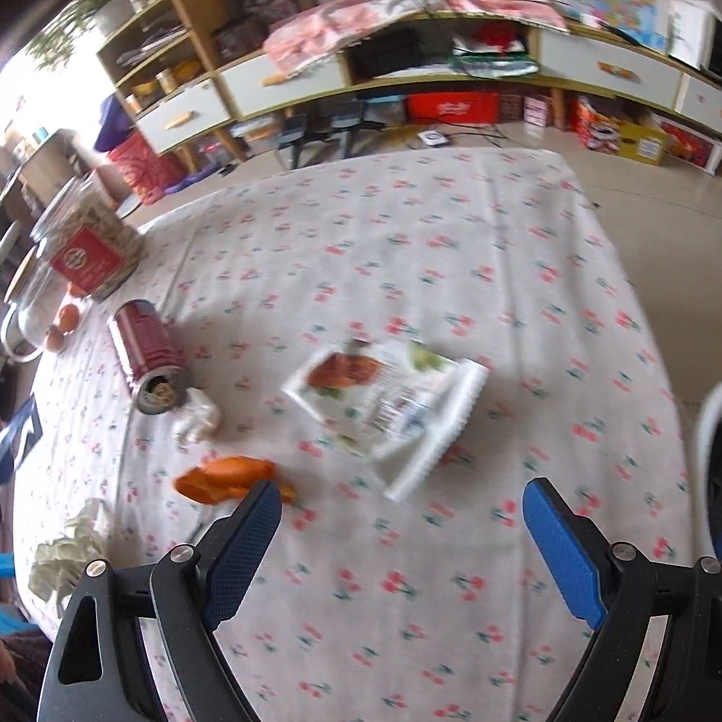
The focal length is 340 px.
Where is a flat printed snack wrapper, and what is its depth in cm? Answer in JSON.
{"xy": [384, 405], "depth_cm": 18.6}
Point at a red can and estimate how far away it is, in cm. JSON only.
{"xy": [146, 355], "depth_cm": 18.5}
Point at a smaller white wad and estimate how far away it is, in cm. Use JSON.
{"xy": [196, 419], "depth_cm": 19.1}
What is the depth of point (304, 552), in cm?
17.0
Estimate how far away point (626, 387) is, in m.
0.178
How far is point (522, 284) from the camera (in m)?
0.208
